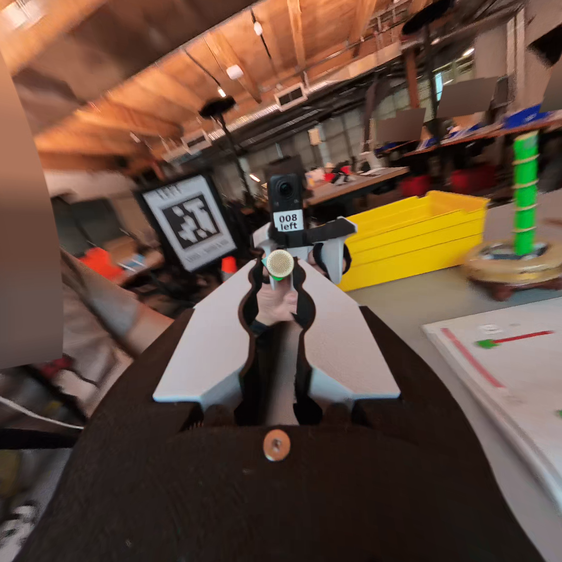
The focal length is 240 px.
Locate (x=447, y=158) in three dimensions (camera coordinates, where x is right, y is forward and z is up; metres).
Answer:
(2.482, 3.523, 1.831)

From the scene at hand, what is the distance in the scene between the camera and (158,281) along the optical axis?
227.2cm

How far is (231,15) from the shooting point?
276.6 centimetres

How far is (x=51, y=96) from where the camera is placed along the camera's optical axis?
2957 mm

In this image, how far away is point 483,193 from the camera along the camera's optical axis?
2988 millimetres

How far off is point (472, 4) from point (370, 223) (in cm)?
690.6

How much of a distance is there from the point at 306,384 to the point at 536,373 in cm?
26.4

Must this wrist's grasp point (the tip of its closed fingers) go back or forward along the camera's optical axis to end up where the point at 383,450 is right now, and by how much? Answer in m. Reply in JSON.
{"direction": "back", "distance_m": 0.104}

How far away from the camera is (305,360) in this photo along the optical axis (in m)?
0.073

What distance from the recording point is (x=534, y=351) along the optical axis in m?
0.229

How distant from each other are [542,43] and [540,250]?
7.888 ft

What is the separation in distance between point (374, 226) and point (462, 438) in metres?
0.596

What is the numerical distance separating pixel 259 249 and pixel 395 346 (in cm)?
17.0

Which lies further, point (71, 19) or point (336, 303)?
point (71, 19)

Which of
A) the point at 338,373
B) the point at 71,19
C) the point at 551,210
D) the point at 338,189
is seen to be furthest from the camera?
the point at 71,19

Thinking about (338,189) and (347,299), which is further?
(338,189)

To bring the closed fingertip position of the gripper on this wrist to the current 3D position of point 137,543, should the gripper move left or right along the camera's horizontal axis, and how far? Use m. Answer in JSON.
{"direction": "left", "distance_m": 0.022}

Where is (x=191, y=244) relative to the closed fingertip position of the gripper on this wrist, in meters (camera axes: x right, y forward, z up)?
(-0.306, 0.661, 0.114)

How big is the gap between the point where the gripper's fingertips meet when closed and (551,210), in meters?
0.657

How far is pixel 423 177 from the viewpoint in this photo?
13.030ft

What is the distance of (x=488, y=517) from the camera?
0.044 m

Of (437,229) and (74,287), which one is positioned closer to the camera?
(74,287)

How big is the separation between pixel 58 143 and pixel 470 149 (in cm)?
687.1

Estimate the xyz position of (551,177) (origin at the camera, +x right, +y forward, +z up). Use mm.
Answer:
(2295, 1998, 874)

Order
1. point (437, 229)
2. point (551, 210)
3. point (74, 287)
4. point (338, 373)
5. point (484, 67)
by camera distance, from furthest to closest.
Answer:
1. point (484, 67)
2. point (551, 210)
3. point (437, 229)
4. point (74, 287)
5. point (338, 373)

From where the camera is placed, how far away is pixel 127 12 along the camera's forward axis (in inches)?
95.06

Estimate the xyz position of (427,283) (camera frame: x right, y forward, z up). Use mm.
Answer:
(248, 400, -4)
